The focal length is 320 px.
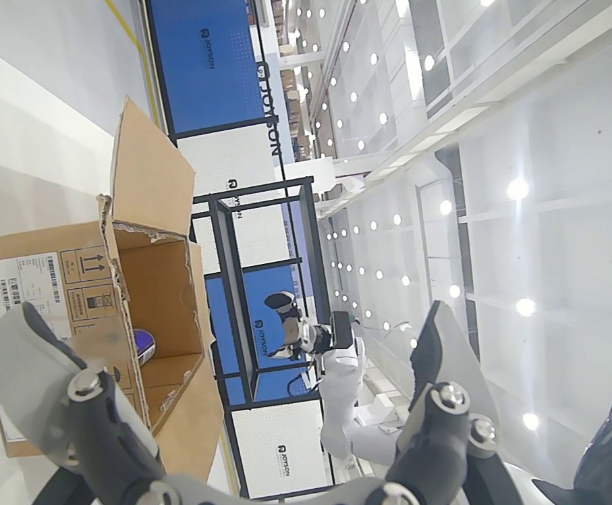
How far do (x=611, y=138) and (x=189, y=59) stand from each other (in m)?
4.561

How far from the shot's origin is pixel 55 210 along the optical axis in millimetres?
451

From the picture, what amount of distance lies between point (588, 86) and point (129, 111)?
5.258m

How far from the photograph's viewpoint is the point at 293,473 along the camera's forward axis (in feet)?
10.111

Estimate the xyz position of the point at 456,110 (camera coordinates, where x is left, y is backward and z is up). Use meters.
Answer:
(-2.020, -4.701, 1.903)

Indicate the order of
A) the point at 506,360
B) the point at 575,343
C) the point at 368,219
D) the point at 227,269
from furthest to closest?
the point at 368,219 → the point at 506,360 → the point at 575,343 → the point at 227,269

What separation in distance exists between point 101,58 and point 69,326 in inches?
102.22

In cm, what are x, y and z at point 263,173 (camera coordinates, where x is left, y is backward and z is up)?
(41.5, -321.2, 76.4)

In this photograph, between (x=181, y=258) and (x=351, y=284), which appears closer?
(x=181, y=258)

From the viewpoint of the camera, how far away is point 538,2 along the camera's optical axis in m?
3.733

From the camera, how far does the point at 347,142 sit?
6.435 meters

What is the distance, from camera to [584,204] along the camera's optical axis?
3.914m

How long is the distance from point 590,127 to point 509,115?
1.008 metres

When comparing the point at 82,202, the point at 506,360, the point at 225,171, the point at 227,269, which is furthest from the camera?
the point at 506,360

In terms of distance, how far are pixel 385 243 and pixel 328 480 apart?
4.467m

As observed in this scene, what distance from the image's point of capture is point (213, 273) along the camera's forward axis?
10.504 ft

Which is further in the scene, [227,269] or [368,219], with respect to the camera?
[368,219]

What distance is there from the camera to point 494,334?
4850 millimetres

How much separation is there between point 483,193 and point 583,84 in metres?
1.613

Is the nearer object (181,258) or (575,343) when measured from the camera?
(181,258)

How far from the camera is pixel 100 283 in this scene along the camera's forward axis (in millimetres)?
296

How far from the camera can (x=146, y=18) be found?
10.389 feet

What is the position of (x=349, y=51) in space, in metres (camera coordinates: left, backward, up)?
(-0.730, -5.927, 3.424)
